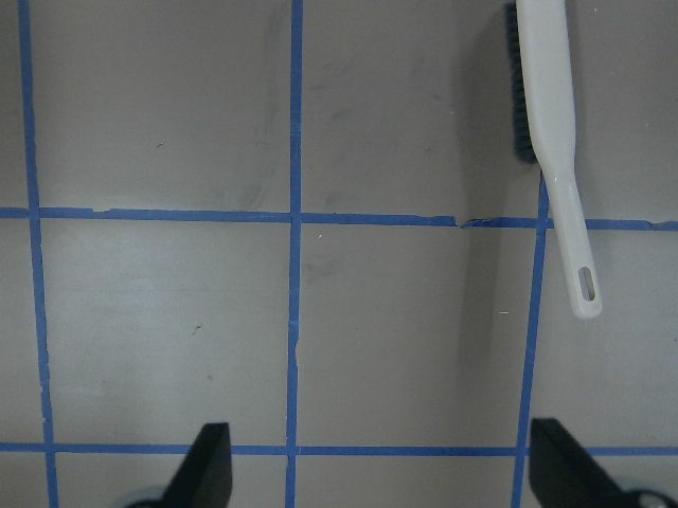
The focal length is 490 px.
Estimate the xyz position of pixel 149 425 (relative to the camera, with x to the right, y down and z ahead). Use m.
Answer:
(-0.199, 0.178, 0.496)

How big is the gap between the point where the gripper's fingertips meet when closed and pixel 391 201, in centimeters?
32.9

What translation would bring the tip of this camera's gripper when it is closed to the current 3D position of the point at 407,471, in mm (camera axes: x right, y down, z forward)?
(54, 171, 353)

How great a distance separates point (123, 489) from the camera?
50.6 cm

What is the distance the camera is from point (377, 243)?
47.5 cm

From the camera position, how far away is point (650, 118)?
0.465 m

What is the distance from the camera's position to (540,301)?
1.604 ft

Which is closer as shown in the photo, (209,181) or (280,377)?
(209,181)

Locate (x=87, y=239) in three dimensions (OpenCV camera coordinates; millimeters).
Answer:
(-246, -11, 466)

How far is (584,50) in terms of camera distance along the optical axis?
1.488ft

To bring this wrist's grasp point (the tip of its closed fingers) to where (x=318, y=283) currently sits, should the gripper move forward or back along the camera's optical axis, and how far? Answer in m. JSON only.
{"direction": "forward", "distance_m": 0.320}

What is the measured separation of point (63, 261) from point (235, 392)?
0.209 metres

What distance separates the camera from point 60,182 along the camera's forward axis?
0.456 meters

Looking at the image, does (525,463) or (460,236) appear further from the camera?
(525,463)

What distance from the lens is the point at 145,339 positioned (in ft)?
1.583

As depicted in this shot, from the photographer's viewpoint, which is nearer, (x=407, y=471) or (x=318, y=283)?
(x=318, y=283)

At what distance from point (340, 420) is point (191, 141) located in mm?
312

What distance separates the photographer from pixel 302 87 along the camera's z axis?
451mm

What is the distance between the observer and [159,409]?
49.4 cm

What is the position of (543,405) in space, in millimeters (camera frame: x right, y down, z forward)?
(205, 161, 506)

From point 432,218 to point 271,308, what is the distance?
0.180m

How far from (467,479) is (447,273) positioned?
224 millimetres

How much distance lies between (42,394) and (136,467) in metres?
0.119

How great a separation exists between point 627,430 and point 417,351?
0.792 feet

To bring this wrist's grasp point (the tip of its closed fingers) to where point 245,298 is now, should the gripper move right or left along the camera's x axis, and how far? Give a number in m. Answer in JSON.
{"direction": "left", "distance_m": 0.109}
